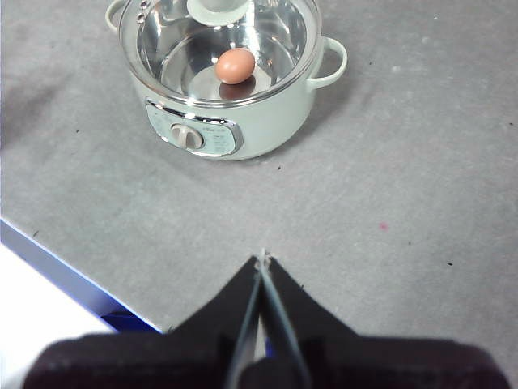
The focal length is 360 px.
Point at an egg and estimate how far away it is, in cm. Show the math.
Pixel: (236, 62)
Opposite edges: (215, 66), (254, 66)
Size in pixels = 254 - 215 = 39 px
Physical size ≈ 5.2 cm
Distance = focal length * physical size / size in pixels = 360 * 5.2 / 39 = 48.0 cm
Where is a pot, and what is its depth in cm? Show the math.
Pixel: (213, 119)
Opposite edges: (133, 80), (337, 80)
Size in pixels = 337 - 133 = 204 px
Physical size ≈ 23.2 cm
Distance = focal length * physical size / size in pixels = 360 * 23.2 / 204 = 40.9 cm
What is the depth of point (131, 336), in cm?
5.7
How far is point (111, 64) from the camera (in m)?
0.582
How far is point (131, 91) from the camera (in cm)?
56.1
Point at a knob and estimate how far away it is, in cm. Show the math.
Pixel: (188, 138)
Opposite edges: (172, 136), (201, 136)
Size in pixels = 201 - 172 = 29 px
Physical size ≈ 3.6 cm
Distance = focal length * physical size / size in pixels = 360 * 3.6 / 29 = 44.7 cm
